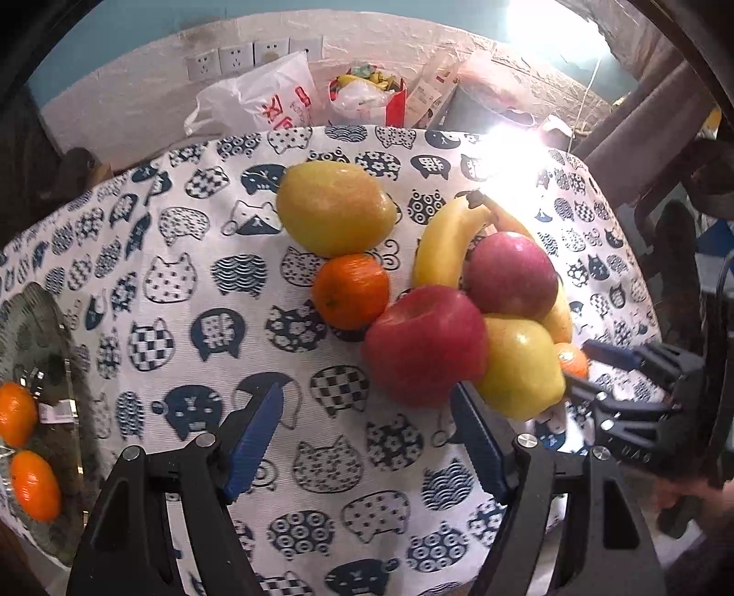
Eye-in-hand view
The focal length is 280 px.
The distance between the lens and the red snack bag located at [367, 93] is 451 millimetres.
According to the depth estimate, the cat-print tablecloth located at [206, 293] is 163 millimetres from the camera.
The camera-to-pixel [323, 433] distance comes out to 155 millimetres.
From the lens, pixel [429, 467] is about 166 millimetres away.
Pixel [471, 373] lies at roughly 137 millimetres from the camera.
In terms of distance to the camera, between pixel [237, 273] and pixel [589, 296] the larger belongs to pixel [589, 296].
